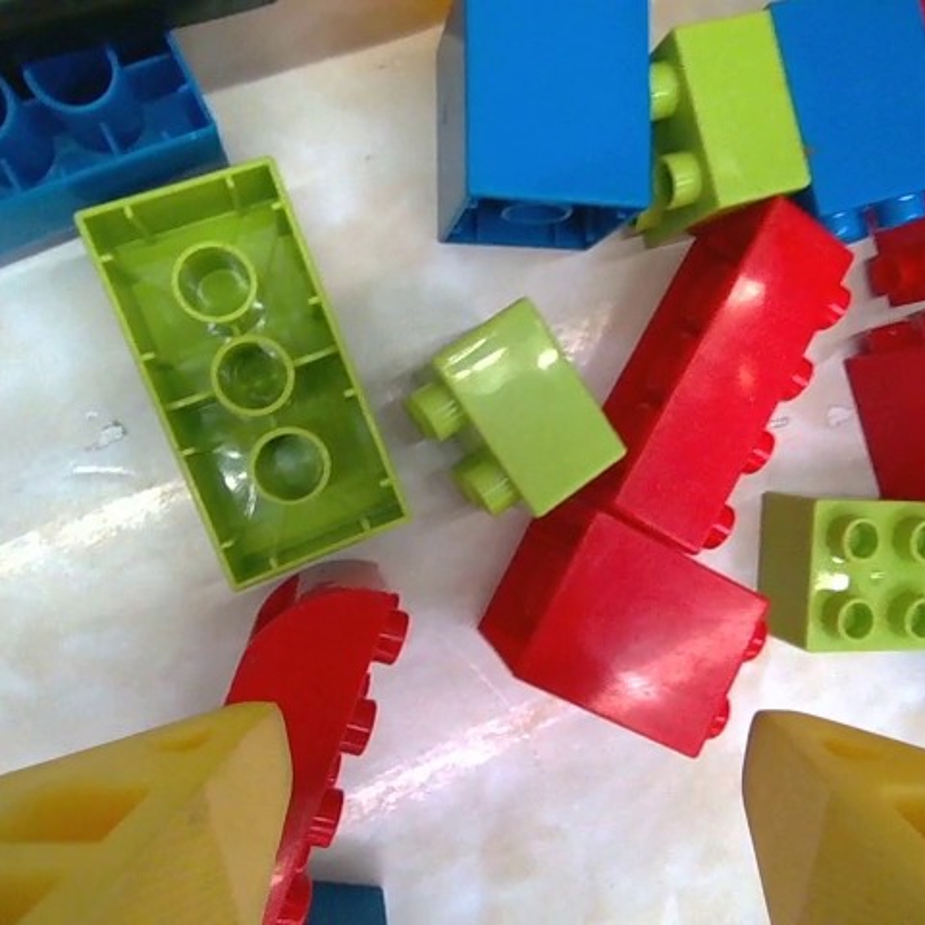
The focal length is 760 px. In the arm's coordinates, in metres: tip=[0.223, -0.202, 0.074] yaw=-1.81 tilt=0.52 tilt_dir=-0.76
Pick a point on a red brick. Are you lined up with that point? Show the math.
Red brick: at (322, 665)
Where the gripper would land: (432, 636)
Gap right in the picture ~ -0.024 m
Gap up in the picture ~ 0.004 m
Picture right, in the arm's axes = (cos(yaw), sin(yaw)) = (cos(-1.81), sin(-1.81)) = (-0.237, -0.972)
Picture up, in the arm's axes = (-sin(yaw), cos(yaw)) = (0.972, -0.237)
Move = gap right * picture right + gap up * picture up = -0.024 * (-0.237, -0.972) + 0.004 * (0.972, -0.237) = (0.010, 0.022) m
Goal = tip + move = (0.223, -0.202) + (0.010, 0.022) = (0.233, -0.180) m
Distance to move = sqrt(0.010**2 + 0.022**2) = 0.024 m
Lined up (within 0.02 m)? 0.024 >= 0.02, so no
